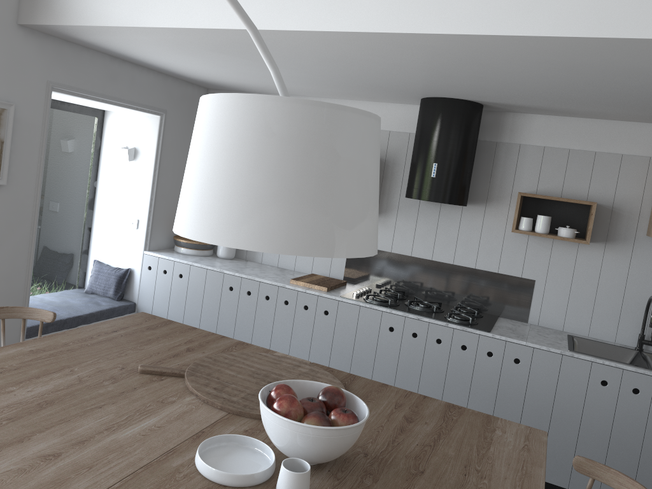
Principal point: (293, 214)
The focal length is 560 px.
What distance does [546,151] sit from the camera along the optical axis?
3.75 m

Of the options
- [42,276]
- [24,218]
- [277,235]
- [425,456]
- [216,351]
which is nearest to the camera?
[277,235]

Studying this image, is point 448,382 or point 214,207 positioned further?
point 448,382

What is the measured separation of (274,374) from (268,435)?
0.62 meters

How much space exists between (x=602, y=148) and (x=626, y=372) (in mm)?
1405

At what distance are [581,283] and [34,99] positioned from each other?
3.62 m

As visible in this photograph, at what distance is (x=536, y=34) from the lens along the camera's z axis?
6.66ft

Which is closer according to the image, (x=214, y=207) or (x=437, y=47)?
(x=214, y=207)

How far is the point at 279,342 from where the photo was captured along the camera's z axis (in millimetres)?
3978

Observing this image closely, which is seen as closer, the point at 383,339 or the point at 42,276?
the point at 383,339

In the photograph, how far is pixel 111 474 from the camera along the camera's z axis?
139cm

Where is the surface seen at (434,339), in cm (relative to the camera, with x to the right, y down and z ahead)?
(88, 78, 351)

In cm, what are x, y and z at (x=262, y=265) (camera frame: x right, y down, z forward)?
(-25, 42, 462)

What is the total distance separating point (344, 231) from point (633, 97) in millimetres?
2470

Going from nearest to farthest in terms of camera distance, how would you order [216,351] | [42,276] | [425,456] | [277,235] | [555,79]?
[277,235] < [425,456] < [216,351] < [555,79] < [42,276]

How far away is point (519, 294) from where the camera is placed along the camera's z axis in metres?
3.83

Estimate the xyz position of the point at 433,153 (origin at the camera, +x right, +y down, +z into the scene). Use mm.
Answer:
(911, -394, 3657)

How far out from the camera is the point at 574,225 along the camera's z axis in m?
3.68

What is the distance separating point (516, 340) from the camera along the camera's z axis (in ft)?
10.9

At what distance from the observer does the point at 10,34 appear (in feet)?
10.4

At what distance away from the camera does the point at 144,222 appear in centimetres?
450

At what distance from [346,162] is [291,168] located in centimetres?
11

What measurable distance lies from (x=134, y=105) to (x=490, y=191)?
2.62m
